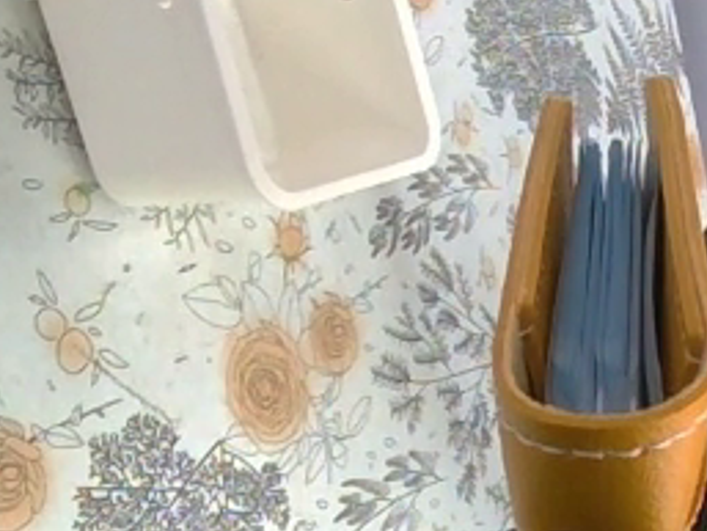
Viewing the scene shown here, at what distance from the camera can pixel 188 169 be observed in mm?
333

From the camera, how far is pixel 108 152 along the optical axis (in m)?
0.350

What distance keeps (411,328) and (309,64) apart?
0.122 metres

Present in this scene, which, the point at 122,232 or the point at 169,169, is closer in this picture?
the point at 169,169

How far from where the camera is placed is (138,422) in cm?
35.7

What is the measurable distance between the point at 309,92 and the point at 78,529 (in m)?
0.155

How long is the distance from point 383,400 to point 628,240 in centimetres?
33.5

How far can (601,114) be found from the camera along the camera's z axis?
26.07 inches

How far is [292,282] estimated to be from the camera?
42.3 cm

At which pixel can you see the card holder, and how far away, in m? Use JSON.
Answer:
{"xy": [612, 463], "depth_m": 0.102}

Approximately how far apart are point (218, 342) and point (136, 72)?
92 mm

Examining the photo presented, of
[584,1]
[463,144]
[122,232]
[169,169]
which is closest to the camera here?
[169,169]

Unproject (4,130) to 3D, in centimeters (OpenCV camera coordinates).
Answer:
(-8.7, -3.3, 34.0)

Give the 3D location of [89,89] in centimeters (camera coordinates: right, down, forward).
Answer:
(-6.7, -4.6, 34.8)

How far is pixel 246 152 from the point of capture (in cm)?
31.6

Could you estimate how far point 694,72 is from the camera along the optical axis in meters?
0.813

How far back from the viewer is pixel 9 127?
0.341 meters
